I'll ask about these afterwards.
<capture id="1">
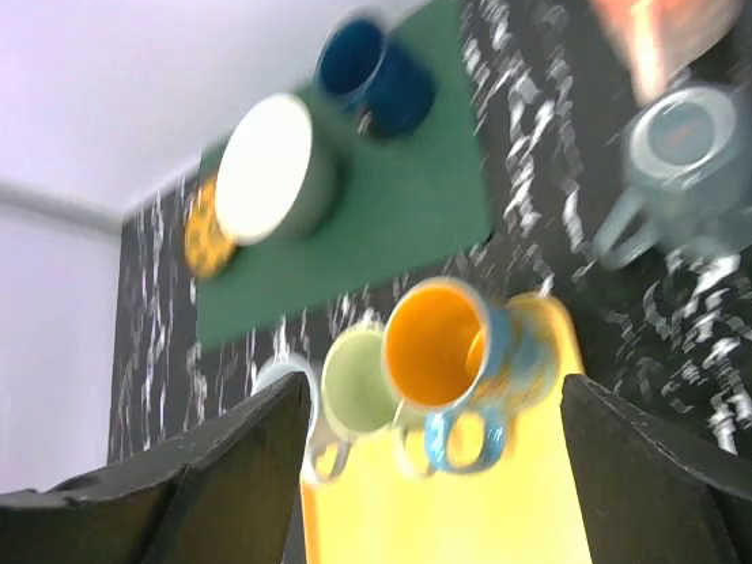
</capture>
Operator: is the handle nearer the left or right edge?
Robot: Right
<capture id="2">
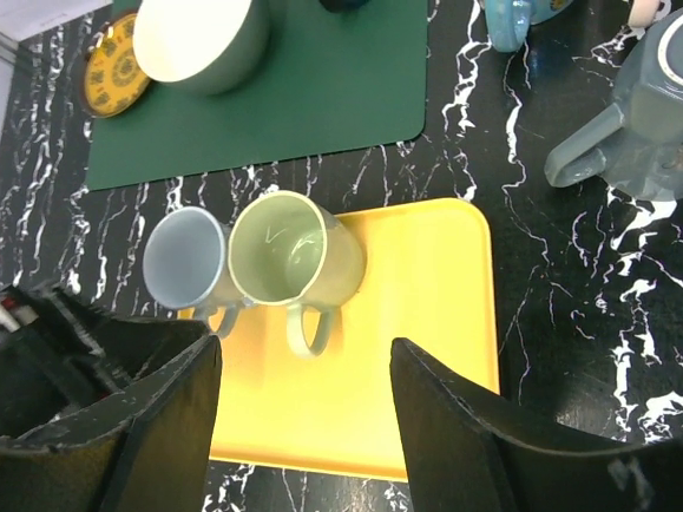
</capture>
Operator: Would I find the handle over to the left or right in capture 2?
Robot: Right
